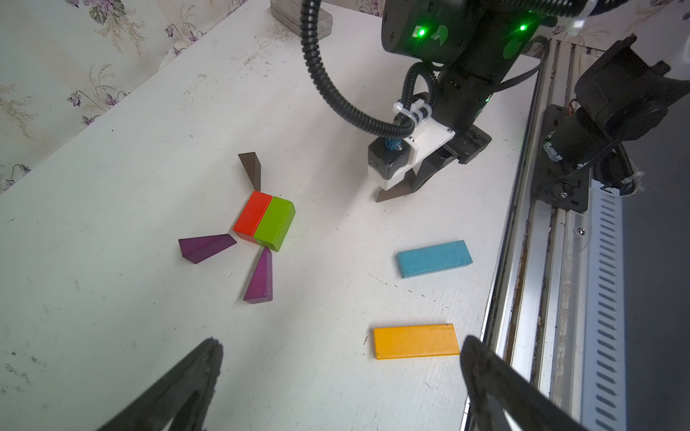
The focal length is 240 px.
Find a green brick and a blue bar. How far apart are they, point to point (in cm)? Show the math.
Green brick: at (274, 225), depth: about 31.3 cm
Blue bar: at (444, 256), depth: about 30.8 cm
Offset in the image plane: about 22.0 cm
Depth offset = 31.3 - 30.8 = 0.5 cm
Total distance = sqrt(offset in the image plane^2 + depth offset^2) = sqrt(22.0^2 + 0.5^2) = 22.0 cm
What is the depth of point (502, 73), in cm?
21.4
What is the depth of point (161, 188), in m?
0.374
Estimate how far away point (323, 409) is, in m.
0.252
